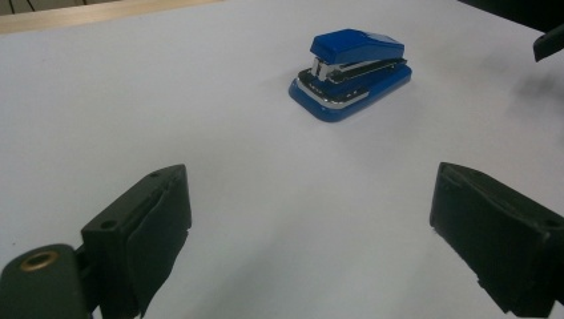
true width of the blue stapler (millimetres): 69
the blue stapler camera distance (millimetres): 253
